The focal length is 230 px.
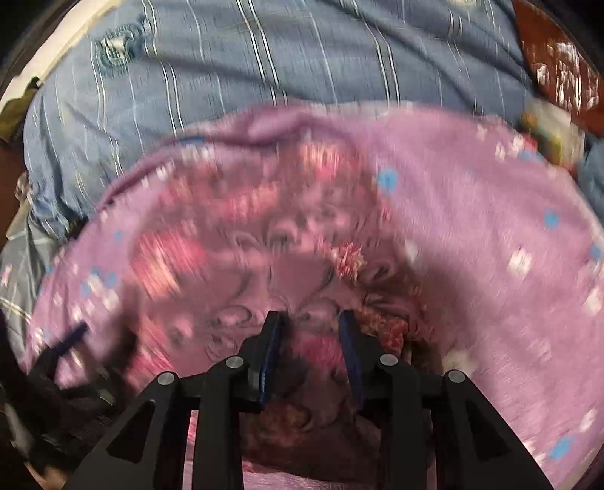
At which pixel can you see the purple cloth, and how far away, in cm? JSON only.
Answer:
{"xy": [490, 225], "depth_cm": 13.7}

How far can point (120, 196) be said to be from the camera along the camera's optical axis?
0.299 m

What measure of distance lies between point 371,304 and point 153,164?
362mm

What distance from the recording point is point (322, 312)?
12.4 cm

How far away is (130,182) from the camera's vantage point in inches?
11.56

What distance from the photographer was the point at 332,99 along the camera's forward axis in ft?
0.813

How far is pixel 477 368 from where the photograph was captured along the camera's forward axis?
0.097m

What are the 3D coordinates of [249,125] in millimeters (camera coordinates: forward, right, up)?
(248, -70, 163)

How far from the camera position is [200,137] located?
0.882ft

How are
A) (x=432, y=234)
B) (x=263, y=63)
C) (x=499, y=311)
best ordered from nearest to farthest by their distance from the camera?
1. (x=499, y=311)
2. (x=432, y=234)
3. (x=263, y=63)

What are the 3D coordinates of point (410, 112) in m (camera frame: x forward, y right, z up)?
(0.224, 0.128, 0.179)

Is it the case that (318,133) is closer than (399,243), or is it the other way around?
(399,243)

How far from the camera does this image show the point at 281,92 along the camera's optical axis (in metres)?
0.244

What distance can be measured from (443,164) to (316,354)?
0.190m

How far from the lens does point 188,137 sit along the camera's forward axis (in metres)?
0.268

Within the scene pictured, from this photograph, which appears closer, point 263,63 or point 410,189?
point 410,189

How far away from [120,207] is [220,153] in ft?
0.644

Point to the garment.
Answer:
(264, 241)

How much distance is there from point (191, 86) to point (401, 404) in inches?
15.31
